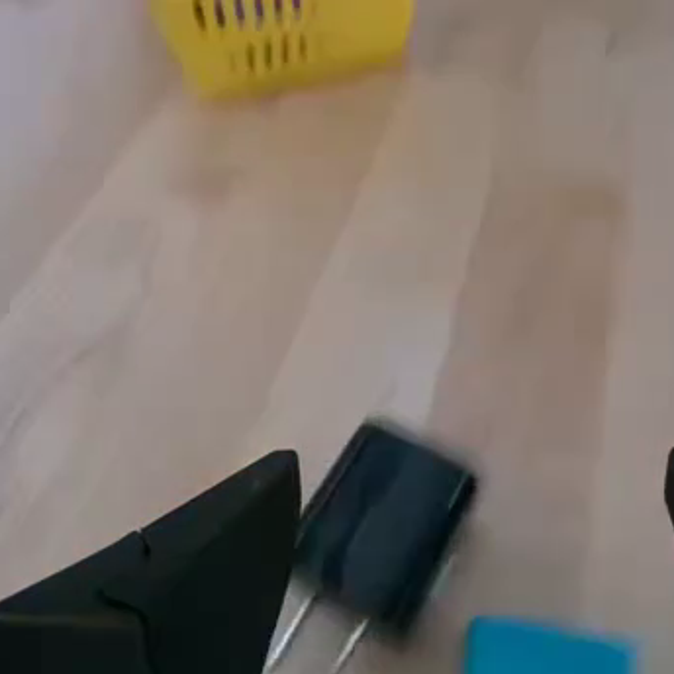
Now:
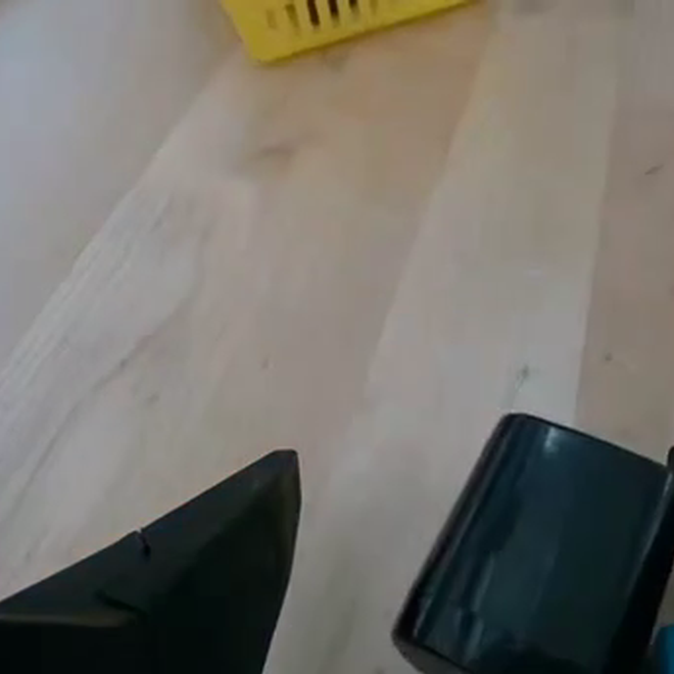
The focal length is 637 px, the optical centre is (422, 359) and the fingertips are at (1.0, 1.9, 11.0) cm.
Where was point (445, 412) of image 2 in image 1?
[328, 418]
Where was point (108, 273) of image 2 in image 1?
[67, 285]
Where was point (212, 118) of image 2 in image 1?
[161, 145]
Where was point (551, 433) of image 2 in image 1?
[390, 445]
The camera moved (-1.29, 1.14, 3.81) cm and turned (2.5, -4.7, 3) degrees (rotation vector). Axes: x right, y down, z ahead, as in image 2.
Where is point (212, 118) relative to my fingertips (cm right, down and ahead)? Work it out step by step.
Match in image 1: (161, 145)
Lens distortion: small
With the camera's turn undone = (161, 145) rotated by (-2.5, 4.7, -3) degrees = (214, 193)
Shift in y = 193 - 118 = 75 px
Pixels from centre = 193 - 359 = -166 px
Depth = (focal length * move down - pixels from centre * move ahead) / shift = (637 * 1.14 - (-166) * 3.81) / 75 = (726.18 - (-632.46)) / 75 = 1358.64 / 75 = 18.1 cm
Right of the camera = (x - centre x) * depth / focal length = (212 - 422) * 18.1 / 637 = -6.0 cm
Down from the camera = (y - centre y) * depth / focal length = (118 - 359) * 18.1 / 637 = -6.8 cm
From the fingertips = (right, down, depth) - fingertips = (-6.0, -6.8, 18.1) - (1.0, 1.9, 11.0) = (-7.0, -8.7, 7.1) cm
Between the fingers? no
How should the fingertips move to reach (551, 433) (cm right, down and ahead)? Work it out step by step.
Match in image 1: (390, 445)
Lens distortion: small
With the camera's turn undone = (390, 445) rotated by (-2.5, 4.7, -3) degrees = (448, 474)
Shift in x = 448 - 551 = -103 px
Pixels from centre = 448 - 422 = 26 px
Depth = (focal length * move right - pixels from centre * move ahead) / shift = (637 * (-1.29) - 26 * 3.81) / (-103) = (-821.73 - 99.06) / (-103) = -920.79 / (-103) = 8.9 cm
Right of the camera = (x - centre x) * depth / focal length = (551 - 422) * 8.9 / 637 = 1.8 cm
Down from the camera = (y - centre y) * depth / focal length = (433 - 359) * 8.9 / 637 = 1.0 cm
From the fingertips = (right, down, depth) - fingertips = (1.8, 1.0, 8.9) - (1.0, 1.9, 11.0) = (0.8, -0.9, -2.1) cm
Between the fingers? maybe
